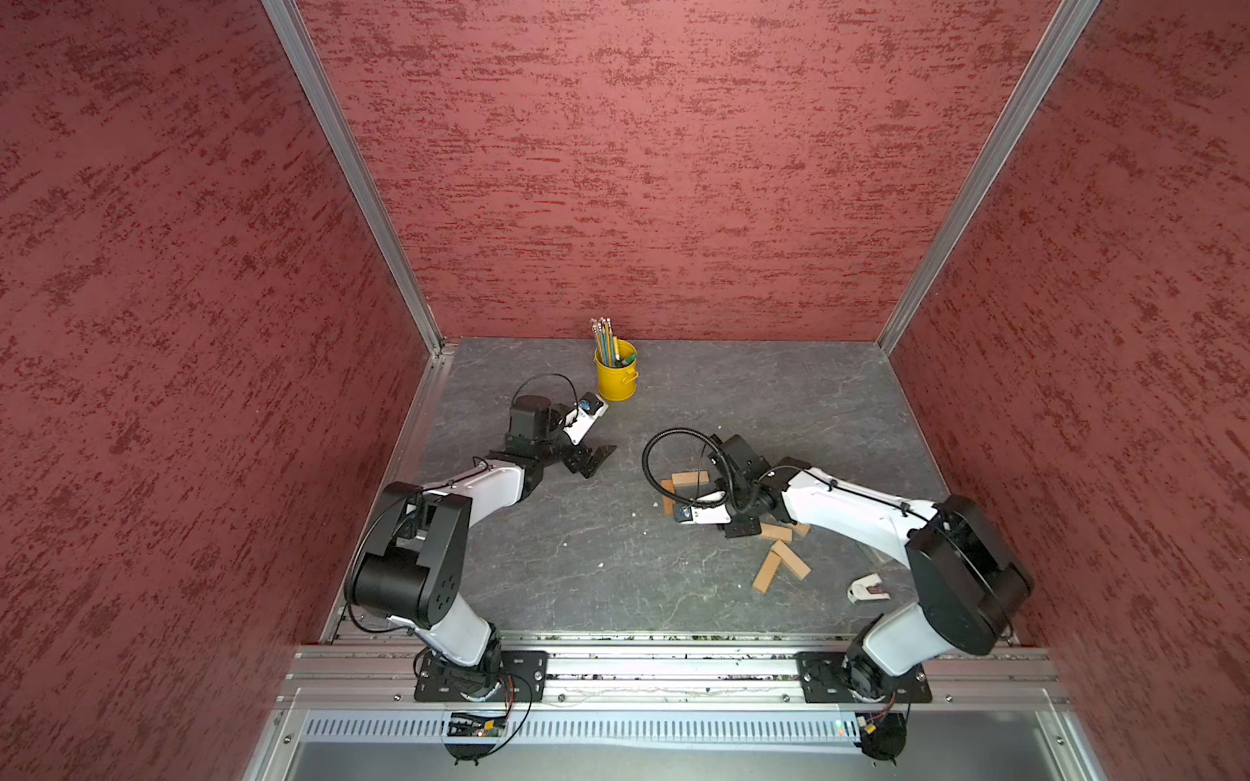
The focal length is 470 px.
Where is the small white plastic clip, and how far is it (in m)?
(864, 588), 0.826 m
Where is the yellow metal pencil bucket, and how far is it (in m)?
(616, 385), 1.077 m
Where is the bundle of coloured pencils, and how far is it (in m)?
(607, 343), 1.043 m
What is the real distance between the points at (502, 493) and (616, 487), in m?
0.368
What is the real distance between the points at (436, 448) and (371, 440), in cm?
13.0
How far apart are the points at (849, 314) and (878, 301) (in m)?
0.071
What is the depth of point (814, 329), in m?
1.236
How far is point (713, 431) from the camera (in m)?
1.071
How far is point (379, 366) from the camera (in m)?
1.012
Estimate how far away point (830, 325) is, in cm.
122.1
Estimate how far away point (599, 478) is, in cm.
99.1
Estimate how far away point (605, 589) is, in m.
0.845
